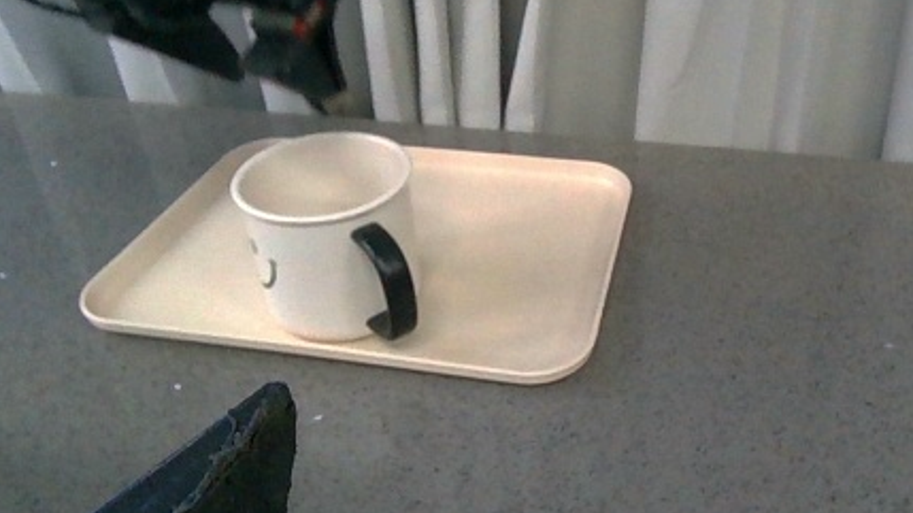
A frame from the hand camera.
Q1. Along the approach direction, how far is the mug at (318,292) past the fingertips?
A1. 29.5 cm.

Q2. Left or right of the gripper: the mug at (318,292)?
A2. Left.

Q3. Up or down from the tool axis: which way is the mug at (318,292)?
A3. Down.

